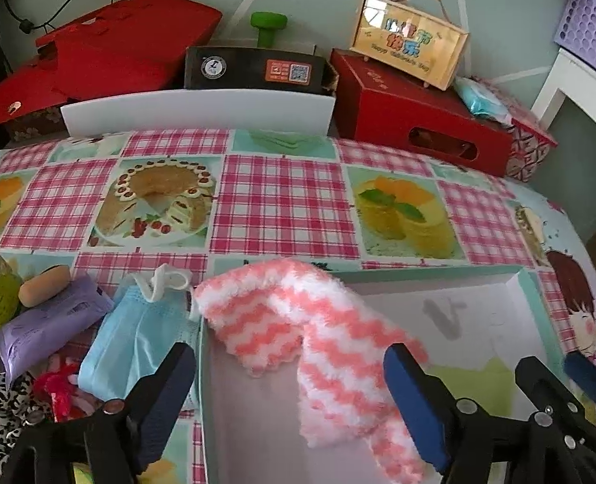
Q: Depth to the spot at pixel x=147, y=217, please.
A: 24.0 centimetres.
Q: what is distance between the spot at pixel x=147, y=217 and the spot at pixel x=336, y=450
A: 23.8 centimetres.
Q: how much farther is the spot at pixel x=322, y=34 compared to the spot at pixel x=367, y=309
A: 39.4 centimetres.
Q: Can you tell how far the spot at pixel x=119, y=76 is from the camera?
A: 30.4 centimetres.
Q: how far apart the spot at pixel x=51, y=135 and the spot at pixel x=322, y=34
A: 62.1 centimetres.
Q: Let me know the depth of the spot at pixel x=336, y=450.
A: 14.8 centimetres.
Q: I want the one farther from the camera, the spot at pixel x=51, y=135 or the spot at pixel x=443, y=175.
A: The spot at pixel x=51, y=135.
